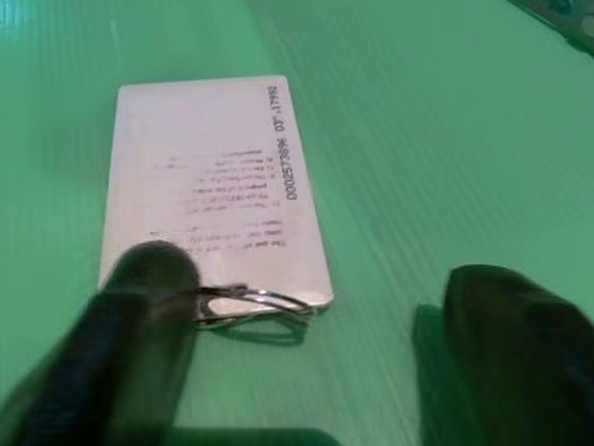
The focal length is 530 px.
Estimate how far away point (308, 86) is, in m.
0.157
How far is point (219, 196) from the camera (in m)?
0.127
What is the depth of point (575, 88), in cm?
15.7
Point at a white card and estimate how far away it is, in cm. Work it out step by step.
Position in the image: (210, 187)
Opposite edges: (111, 173), (310, 192)
Span in the image = sqrt((310 - 111)**2 + (192 - 173)**2) = 200 px
Real span ~ 4.9 cm
Distance = focal length * real span / span in the image = 530 * 4.9 / 200 = 13.0 cm
